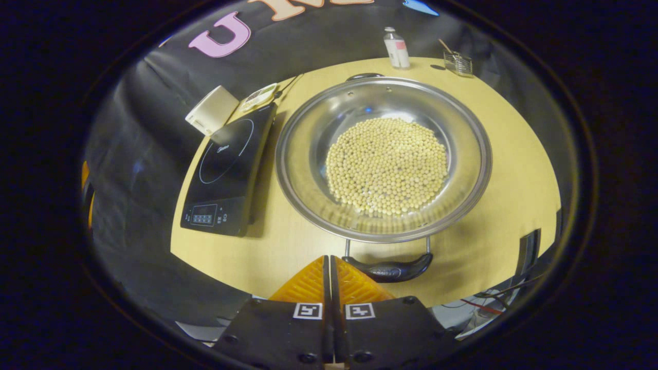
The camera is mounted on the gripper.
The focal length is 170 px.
Query: how far is it the spot at pixel (398,75) to the spot at pixel (358,180)
Measure in cm.
Result: 40 cm
Query: how far is it the spot at pixel (355,88) to the spot at pixel (307,232)
Measure in cm.
Result: 27 cm
Query: how far is it the spot at pixel (400,278) to the spot at pixel (268,81)
Measure in cm.
Result: 81 cm
Query: Check whether the distance from the camera to the spot at pixel (358,180) is below 40 cm.
Result: Yep
Query: Which sits closer to the camera, the spot at pixel (268,81) or the spot at pixel (355,88), in this frame?
Result: The spot at pixel (355,88)
Query: Which lies at a shorter distance from the camera: the spot at pixel (400,278) or the spot at pixel (336,113)?
Result: The spot at pixel (400,278)
Query: How far away from the viewer does the spot at pixel (307,232) sit in cm?
Result: 23 cm
